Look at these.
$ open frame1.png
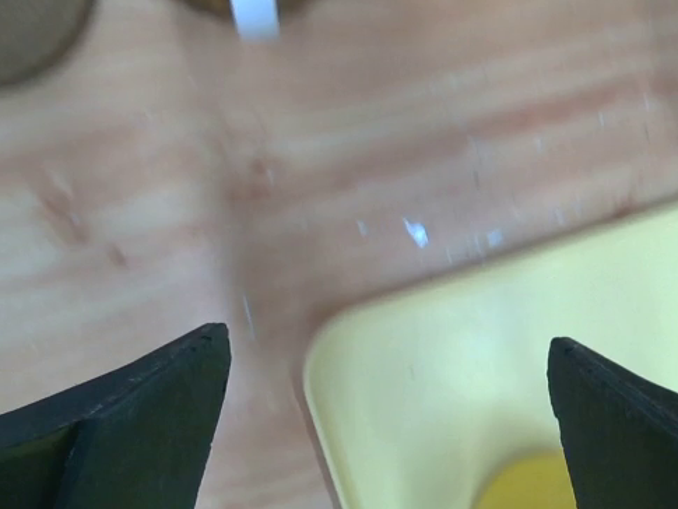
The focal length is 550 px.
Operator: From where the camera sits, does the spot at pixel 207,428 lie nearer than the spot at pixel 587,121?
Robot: Yep.
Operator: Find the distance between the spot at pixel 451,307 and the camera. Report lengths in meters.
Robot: 0.277
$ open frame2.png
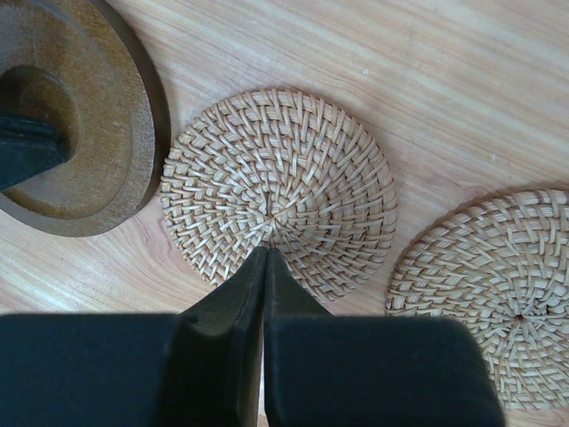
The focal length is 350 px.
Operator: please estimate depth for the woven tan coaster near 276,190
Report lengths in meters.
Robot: 0.137
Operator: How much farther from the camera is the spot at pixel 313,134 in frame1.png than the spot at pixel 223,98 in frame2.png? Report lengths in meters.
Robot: 0.141
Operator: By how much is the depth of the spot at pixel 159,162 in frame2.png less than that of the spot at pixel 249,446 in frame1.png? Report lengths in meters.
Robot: 0.128
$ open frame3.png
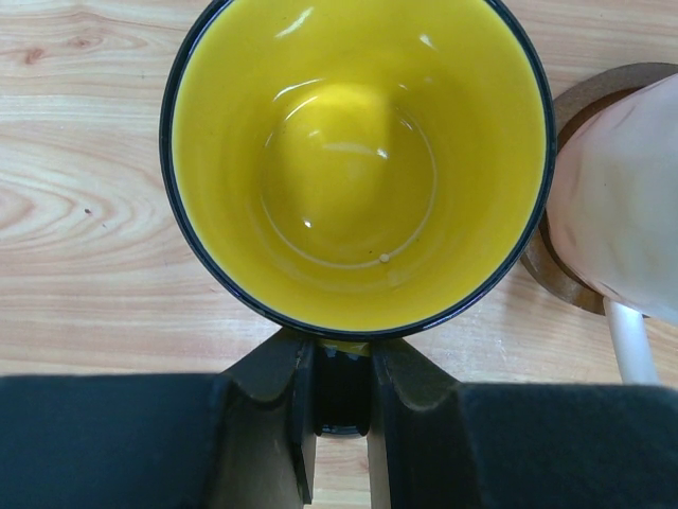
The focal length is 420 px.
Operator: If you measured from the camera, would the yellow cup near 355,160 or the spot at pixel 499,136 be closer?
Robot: spot at pixel 499,136
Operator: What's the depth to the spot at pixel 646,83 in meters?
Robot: 0.171
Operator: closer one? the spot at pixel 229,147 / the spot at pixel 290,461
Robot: spot at pixel 290,461
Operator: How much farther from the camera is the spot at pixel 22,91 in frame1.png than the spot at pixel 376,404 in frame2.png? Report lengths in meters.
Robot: 0.234
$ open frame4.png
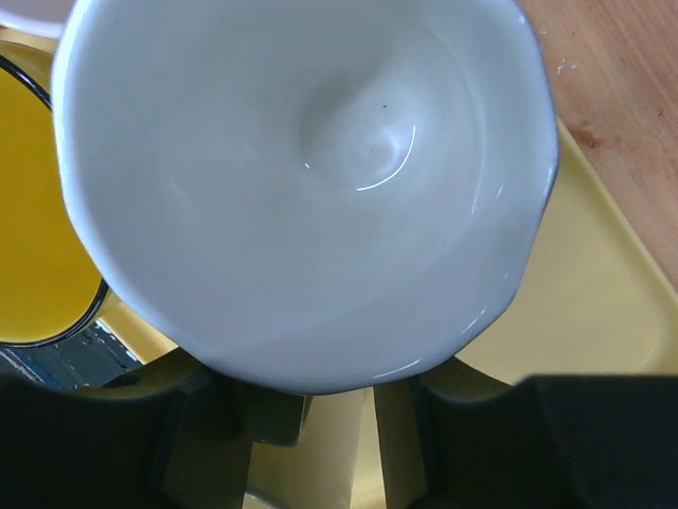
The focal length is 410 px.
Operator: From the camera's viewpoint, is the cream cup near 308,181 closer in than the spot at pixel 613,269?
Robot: Yep.
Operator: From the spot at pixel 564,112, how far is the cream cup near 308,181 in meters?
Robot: 0.116
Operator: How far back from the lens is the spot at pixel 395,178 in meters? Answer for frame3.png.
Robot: 0.149
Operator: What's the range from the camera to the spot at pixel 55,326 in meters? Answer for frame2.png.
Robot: 0.033
